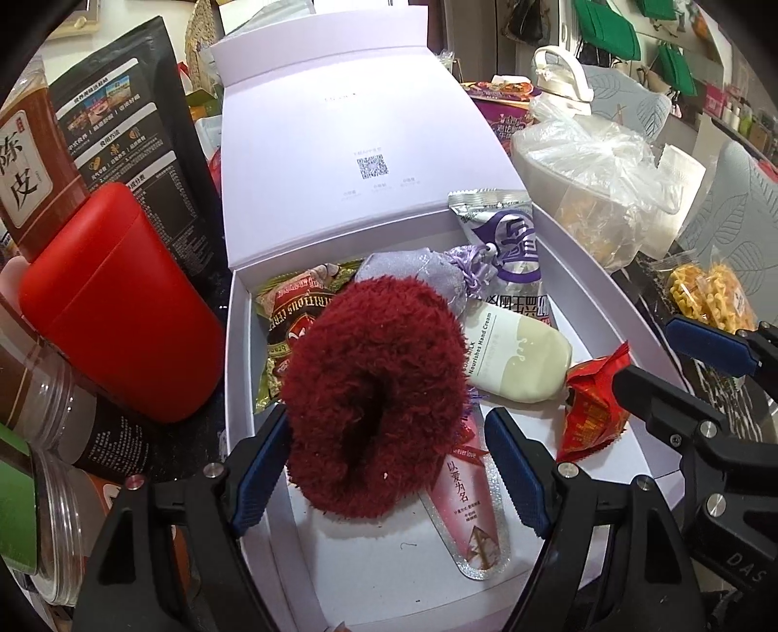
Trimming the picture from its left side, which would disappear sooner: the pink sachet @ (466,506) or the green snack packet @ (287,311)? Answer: the green snack packet
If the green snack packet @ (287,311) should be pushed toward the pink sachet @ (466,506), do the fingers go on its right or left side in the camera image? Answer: left
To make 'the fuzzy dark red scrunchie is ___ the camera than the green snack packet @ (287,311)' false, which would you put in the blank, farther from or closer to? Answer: farther from
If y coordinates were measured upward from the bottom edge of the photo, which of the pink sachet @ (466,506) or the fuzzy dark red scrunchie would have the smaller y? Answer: the pink sachet
